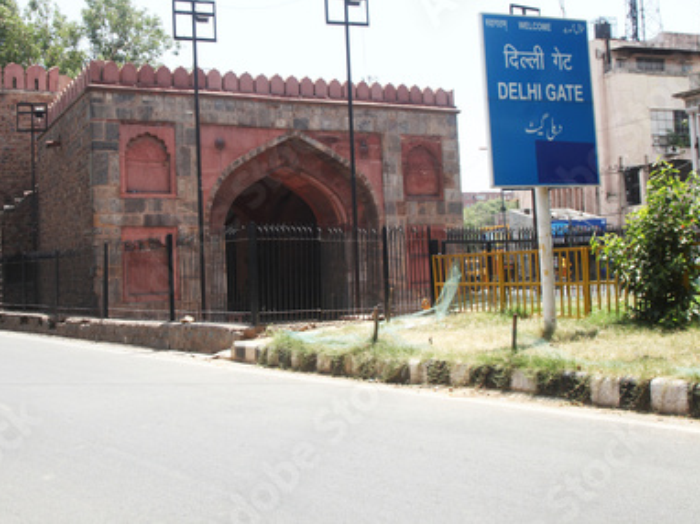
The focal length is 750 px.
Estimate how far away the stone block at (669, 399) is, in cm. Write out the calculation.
Opposite edges: (650, 396), (689, 396)
Real size ≈ 27.7 cm
Size in the image = 689 − 650 = 39 px
Depth = focal length × real size / size in the image = 750 × 27.7 / 39 = 532.7 cm
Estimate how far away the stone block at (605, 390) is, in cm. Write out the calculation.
Opposite edges: (605, 377), (605, 406)
Real size ≈ 23.0 cm
Size in the image = 406 − 377 = 29 px
Depth = focal length × real size / size in the image = 750 × 23.0 / 29 = 594.8 cm
